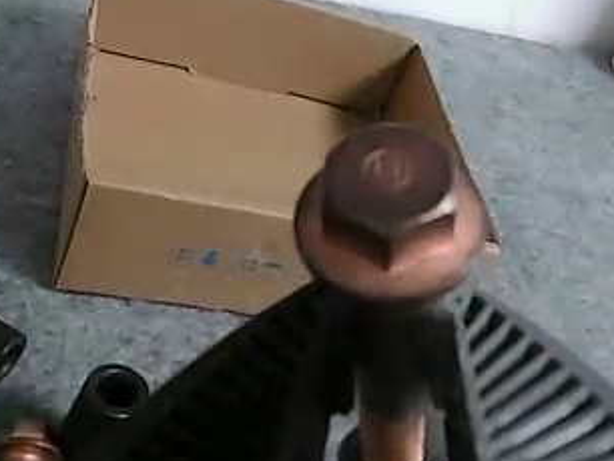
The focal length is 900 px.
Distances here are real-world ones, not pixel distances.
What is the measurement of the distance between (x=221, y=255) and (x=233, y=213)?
0.060ft

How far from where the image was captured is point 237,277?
32.0 cm

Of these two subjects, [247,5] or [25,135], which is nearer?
[25,135]

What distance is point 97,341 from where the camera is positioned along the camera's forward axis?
0.303 meters

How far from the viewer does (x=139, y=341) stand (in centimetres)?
30.9

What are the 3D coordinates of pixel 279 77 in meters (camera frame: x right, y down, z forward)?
(-0.013, -0.075, 0.444)

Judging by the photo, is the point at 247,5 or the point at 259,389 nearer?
the point at 259,389

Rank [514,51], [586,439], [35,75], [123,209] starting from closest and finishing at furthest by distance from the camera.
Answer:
1. [586,439]
2. [123,209]
3. [35,75]
4. [514,51]

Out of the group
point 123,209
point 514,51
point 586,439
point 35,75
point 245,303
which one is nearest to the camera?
point 586,439

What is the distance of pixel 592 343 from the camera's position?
0.395m

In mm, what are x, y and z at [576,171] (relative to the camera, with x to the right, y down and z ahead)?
(155, -33, 507)

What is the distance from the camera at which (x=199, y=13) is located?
0.417 m

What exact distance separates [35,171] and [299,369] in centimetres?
25.6

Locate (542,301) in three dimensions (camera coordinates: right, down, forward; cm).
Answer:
(10.6, 3.3, 40.3)

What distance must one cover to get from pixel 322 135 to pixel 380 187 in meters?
0.339

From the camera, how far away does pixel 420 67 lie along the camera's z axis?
0.440m

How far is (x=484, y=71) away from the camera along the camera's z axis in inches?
22.01

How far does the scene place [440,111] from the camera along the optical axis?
16.26 inches

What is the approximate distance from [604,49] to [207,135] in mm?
379

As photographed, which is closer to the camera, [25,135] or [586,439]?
[586,439]

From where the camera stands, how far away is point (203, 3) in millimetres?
415

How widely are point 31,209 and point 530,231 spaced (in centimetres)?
23.4

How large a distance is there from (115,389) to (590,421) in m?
0.183
